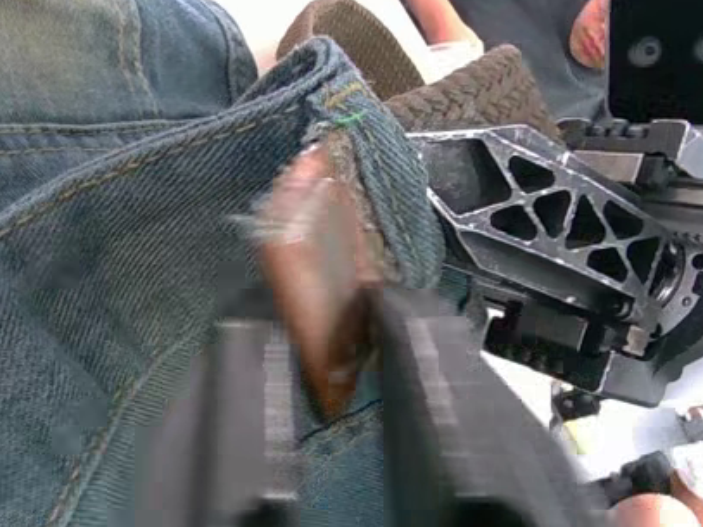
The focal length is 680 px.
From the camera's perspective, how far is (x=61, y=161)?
0.174 meters

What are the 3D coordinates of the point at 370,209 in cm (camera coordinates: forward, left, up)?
(10.5, -0.3, 0.8)

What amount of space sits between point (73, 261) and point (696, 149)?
0.453ft

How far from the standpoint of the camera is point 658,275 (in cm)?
16.2

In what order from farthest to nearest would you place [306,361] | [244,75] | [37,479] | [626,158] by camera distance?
[244,75]
[626,158]
[37,479]
[306,361]

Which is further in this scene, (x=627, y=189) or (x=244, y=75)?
(x=244, y=75)

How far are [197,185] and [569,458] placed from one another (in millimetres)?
74

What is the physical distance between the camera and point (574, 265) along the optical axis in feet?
0.478

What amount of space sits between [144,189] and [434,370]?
0.066m

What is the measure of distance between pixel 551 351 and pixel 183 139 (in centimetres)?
10.1

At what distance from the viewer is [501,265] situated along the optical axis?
0.465ft

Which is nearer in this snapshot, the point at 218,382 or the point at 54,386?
the point at 218,382

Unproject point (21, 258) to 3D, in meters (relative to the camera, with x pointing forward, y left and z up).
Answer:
(0.121, 0.061, 0.001)

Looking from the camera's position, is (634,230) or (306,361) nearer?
(306,361)

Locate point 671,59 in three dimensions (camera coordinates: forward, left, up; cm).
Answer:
(18.1, -8.0, 5.2)

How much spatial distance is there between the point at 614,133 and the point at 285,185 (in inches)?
4.21

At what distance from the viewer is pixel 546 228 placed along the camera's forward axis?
149 millimetres

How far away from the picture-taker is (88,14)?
20.2 cm

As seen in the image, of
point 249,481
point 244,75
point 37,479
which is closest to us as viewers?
point 249,481

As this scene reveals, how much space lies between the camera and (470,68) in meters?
0.159

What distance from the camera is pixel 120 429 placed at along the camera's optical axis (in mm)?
132

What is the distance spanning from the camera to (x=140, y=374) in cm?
13.8
